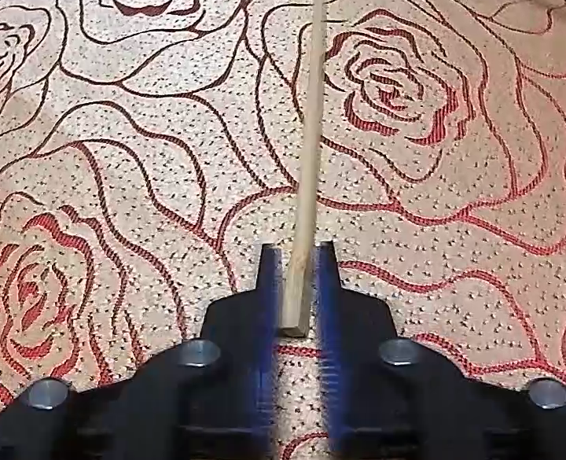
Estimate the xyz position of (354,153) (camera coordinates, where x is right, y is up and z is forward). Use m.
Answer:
(0.023, 0.025, 0.157)

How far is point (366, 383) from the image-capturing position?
81 millimetres

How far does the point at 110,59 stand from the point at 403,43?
0.420 ft

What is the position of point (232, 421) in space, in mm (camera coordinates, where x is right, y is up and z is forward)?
(-8, -31, 75)

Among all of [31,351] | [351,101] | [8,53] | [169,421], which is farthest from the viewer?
[8,53]

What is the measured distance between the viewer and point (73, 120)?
172mm

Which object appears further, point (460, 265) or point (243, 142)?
point (243, 142)

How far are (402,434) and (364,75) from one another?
0.141 metres

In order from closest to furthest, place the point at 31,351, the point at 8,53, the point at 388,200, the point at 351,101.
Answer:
the point at 31,351 < the point at 388,200 < the point at 351,101 < the point at 8,53

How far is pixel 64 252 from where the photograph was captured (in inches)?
5.54

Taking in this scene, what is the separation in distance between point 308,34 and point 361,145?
66 mm

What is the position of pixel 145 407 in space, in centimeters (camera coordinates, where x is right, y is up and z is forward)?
(-2.2, -2.9, 7.3)

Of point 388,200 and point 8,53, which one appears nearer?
point 388,200

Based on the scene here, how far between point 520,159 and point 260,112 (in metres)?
0.094

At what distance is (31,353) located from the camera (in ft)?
0.404

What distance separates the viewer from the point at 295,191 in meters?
0.150

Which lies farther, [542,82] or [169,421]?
[542,82]

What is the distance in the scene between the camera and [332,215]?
0.474 feet

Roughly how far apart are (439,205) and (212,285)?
0.235 ft

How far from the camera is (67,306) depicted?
0.131 metres

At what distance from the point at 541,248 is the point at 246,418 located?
0.104 metres

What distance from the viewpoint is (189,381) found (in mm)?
80

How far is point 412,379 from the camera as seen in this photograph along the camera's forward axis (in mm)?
78
